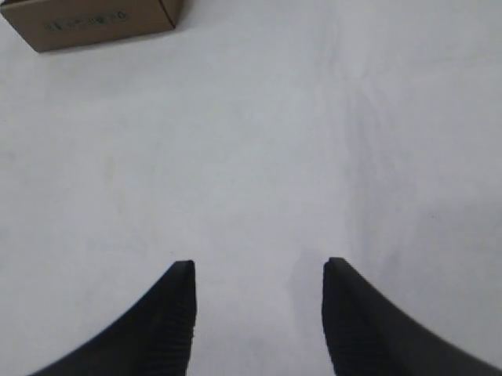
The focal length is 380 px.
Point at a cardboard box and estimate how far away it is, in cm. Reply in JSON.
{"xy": [49, 23], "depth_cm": 34.5}
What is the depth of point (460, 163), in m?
0.209
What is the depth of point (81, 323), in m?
0.209
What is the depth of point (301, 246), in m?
0.204
